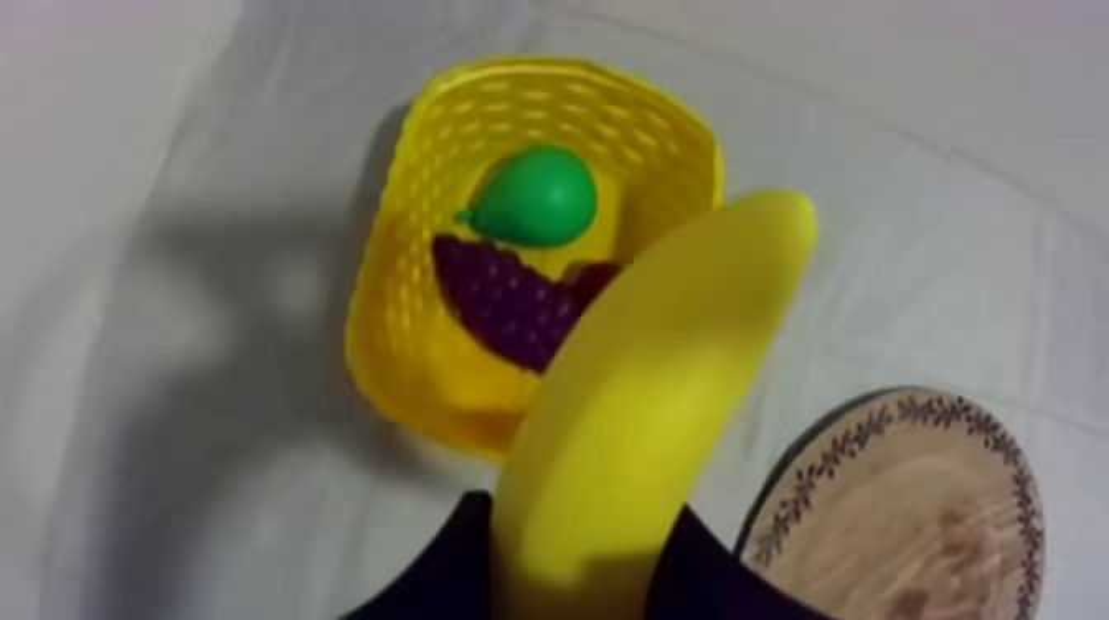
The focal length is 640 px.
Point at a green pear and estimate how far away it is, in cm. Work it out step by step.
Position in the image: (537, 195)
Endpoints: (507, 242), (576, 156)
Span in pixels = sqrt((576 - 507)**2 + (242 - 156)**2) = 110 px
Real span ~ 7.4 cm
Depth = focal length * real span / span in pixels = 640 * 7.4 / 110 = 43.1 cm
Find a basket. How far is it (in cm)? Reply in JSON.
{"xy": [391, 281], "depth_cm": 37.1}
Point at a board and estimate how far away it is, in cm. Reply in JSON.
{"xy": [908, 510], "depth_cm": 43.6}
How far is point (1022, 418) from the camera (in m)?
0.467
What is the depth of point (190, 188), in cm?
45.3
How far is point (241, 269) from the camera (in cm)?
44.7
